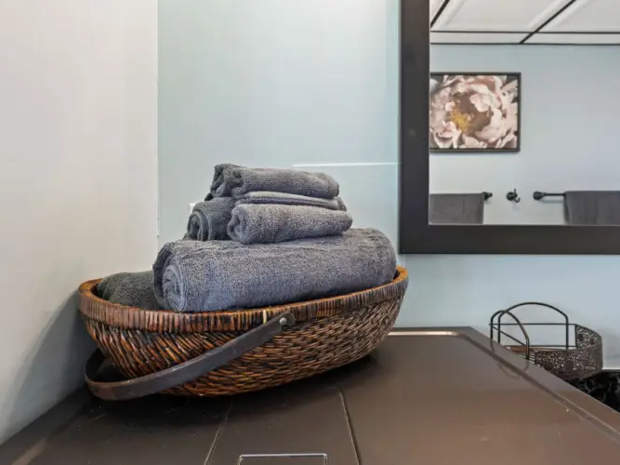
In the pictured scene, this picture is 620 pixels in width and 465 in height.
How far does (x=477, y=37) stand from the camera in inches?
36.1

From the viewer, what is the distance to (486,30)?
91 centimetres

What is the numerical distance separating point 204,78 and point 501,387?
0.83m

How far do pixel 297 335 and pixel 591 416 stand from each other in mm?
368

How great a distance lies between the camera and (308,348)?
20.5 inches

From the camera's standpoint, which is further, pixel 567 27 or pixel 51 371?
pixel 567 27

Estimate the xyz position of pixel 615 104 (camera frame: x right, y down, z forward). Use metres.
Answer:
(0.70, -0.29, 0.94)

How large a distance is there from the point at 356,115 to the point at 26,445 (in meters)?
0.81

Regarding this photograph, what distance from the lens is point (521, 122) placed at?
3.03 feet

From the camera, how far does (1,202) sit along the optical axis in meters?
0.45

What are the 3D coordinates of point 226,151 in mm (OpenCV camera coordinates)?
(-190, -184, 924)

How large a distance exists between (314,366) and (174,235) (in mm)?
506

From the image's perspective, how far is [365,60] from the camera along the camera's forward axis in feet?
3.04

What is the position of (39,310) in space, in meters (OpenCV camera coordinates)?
(-0.34, 0.10, 0.52)

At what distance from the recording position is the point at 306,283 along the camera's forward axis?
514mm

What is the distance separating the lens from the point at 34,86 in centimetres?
51

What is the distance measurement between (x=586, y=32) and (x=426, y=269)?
639mm

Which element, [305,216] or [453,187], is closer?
[305,216]

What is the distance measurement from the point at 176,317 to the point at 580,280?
0.90 meters

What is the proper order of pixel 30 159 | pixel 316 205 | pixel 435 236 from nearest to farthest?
pixel 30 159 < pixel 316 205 < pixel 435 236

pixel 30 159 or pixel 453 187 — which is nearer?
pixel 30 159

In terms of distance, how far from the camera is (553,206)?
0.92m

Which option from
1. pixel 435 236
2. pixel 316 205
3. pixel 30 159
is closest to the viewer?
pixel 30 159
